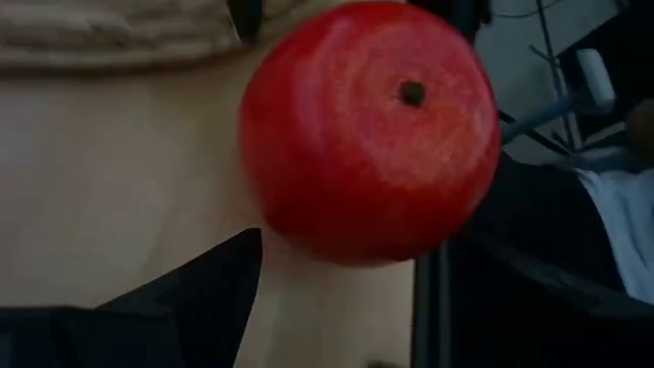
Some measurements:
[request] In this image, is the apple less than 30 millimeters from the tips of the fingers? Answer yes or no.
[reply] no
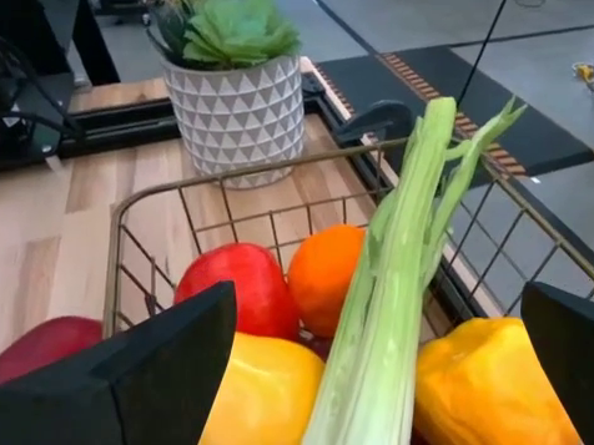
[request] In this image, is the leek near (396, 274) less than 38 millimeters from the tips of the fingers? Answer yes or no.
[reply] no
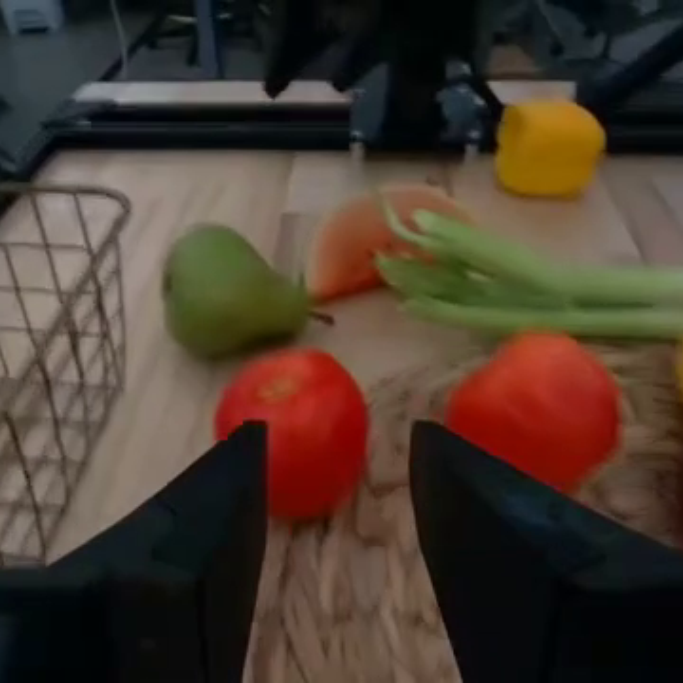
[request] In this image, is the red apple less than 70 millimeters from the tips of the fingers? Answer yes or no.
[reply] no
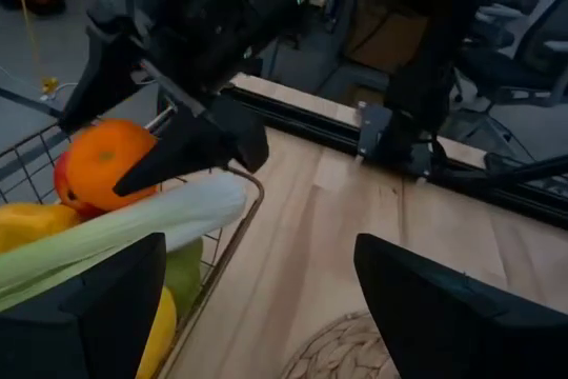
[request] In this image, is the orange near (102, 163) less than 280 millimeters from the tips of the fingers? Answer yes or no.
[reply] yes
